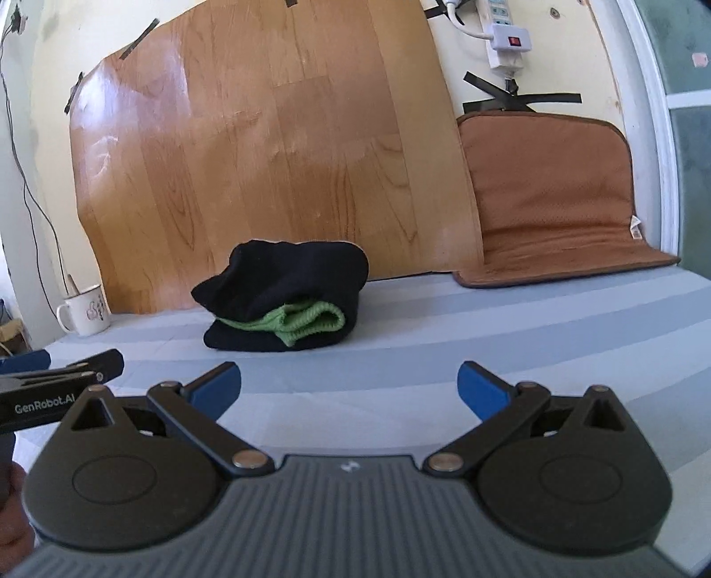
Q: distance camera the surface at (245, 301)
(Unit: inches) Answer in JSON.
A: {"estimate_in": 12.0}
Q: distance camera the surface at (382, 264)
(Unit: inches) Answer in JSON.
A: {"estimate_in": 19.4}
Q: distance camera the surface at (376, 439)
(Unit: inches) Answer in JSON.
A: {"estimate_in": 6.8}
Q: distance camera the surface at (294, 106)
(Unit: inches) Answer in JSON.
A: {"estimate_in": 17.2}
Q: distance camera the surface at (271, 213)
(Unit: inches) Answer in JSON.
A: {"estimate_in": 19.5}
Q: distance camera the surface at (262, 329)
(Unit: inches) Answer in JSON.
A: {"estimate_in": 11.8}
